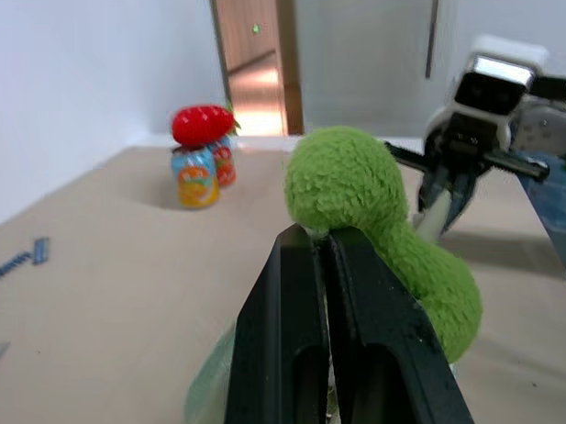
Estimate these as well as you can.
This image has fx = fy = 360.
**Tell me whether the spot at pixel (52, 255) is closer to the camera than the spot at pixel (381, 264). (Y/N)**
N

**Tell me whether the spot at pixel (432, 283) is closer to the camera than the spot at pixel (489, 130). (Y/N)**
Y

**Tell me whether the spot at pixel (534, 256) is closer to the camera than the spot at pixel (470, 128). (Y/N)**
N

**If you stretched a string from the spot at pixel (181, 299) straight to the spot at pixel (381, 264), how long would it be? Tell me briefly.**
Close to 34.1 cm.

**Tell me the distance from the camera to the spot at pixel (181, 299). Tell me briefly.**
It's 37.8 cm away.

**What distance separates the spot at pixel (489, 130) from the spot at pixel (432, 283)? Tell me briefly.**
Approximately 19.6 cm.

